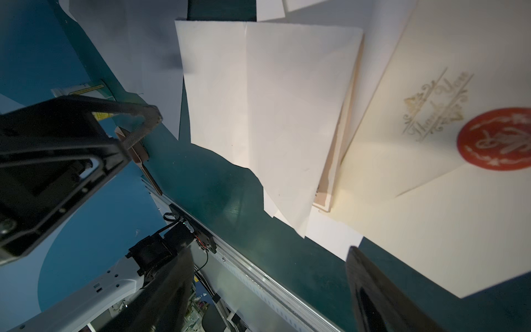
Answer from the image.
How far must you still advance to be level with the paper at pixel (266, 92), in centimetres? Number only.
10.0
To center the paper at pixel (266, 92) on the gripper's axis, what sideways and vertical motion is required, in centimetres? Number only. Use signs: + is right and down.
[-0.1, -6.2]
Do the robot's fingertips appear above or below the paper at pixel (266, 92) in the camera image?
below
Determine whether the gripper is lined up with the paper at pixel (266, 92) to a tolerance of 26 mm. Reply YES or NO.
NO
